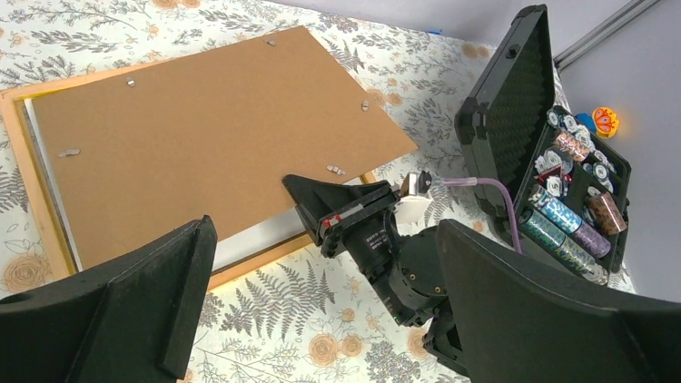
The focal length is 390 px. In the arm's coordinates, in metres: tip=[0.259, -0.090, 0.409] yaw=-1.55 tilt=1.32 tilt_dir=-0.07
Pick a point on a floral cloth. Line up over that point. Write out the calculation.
Floral cloth: at (299, 328)
Where the gripper would land: (222, 311)
Gap right in the image ≈ 0.101 m
Gap up in the image ≈ -0.018 m
Image right, in the arm's axes = (cos(yaw), sin(yaw)) = (cos(-1.55), sin(-1.55)) = (0.021, -1.000)
Image up, in the arm's axes = (-sin(yaw), cos(yaw)) = (1.000, 0.021)
Move = gap right × image right + gap up × image up = 0.101 × (0.021, -1.000) + (-0.018) × (1.000, 0.021) = (-0.016, -0.101) m
New position = tip + move = (0.259, -0.090) + (-0.016, -0.101) = (0.243, -0.191) m
Length of the move = √((-0.016)² + (-0.101)²) = 0.102 m
Lined up before moving (within 0.02 m)? 0.102 ≥ 0.02, so no
